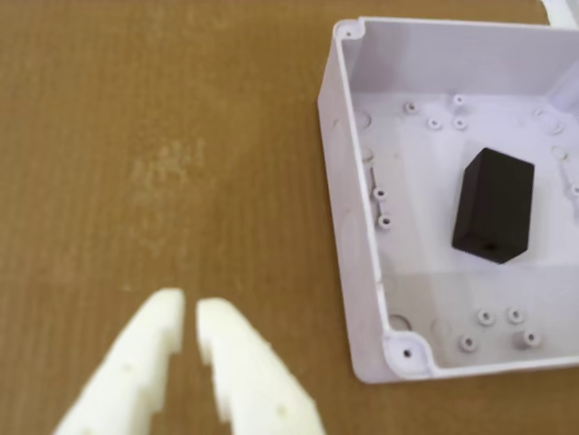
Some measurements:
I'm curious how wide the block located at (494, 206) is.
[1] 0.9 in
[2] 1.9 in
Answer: 1
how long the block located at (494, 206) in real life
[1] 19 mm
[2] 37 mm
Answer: 2
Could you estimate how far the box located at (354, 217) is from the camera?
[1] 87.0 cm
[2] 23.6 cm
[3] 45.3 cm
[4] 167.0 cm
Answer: 2
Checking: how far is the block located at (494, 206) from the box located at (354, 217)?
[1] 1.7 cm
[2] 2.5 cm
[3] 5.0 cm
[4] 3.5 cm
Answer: 3
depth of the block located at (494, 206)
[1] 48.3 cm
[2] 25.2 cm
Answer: 2
